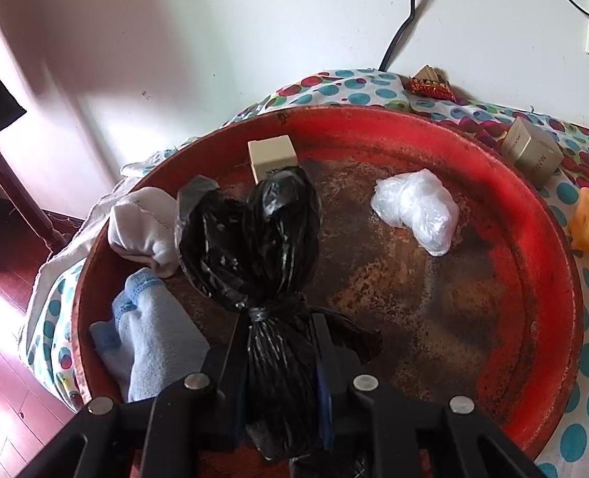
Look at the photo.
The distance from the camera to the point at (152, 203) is 20.6 cm.
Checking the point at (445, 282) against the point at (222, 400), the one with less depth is the point at (222, 400).
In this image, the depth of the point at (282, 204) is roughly 10.0 cm.
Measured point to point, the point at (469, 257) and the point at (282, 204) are 16.5 cm apart.
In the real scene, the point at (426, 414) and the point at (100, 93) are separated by 78.8 cm, point to point.
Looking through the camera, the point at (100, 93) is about 57.1 cm away.
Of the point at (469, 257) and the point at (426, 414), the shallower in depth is the point at (426, 414).
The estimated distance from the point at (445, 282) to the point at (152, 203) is 20.6 cm.
